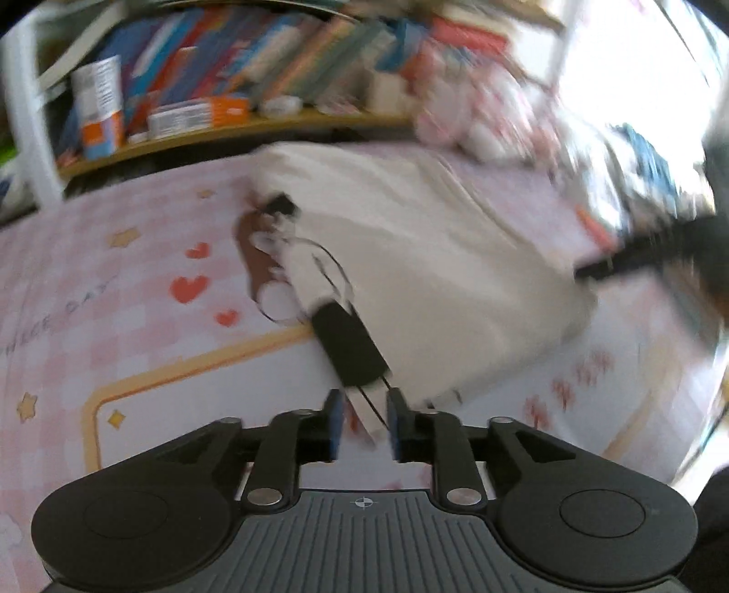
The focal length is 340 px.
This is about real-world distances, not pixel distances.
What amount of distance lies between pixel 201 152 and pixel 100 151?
16.6 cm

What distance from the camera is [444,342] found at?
0.23 m

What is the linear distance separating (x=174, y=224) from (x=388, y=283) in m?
0.23

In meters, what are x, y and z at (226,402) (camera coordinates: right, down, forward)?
(-0.083, 0.053, 0.188)

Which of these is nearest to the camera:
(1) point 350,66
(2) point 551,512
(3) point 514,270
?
(2) point 551,512

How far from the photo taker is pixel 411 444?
0.09 meters

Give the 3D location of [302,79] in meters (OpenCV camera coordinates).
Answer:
(-0.103, -0.386, 0.456)

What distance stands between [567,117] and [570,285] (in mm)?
943

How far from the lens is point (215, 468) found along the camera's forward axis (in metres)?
0.07

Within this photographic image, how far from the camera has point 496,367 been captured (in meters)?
0.22

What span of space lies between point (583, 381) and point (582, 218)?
0.34m

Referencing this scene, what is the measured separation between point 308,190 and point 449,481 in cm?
30.9

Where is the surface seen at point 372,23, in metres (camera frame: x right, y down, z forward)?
(0.012, -0.495, 0.423)

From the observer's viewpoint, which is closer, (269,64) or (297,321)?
(297,321)

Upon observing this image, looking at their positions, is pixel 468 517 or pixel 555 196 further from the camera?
pixel 555 196

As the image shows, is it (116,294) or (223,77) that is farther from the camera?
(223,77)

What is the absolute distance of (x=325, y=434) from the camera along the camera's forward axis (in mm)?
94

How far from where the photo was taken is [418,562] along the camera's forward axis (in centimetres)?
4.3

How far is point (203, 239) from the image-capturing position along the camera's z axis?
0.29 metres

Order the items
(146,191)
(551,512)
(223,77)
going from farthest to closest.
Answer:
(223,77), (146,191), (551,512)

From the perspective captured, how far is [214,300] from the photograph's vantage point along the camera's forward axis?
0.789ft

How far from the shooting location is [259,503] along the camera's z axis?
0.185 ft

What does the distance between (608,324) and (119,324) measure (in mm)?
441
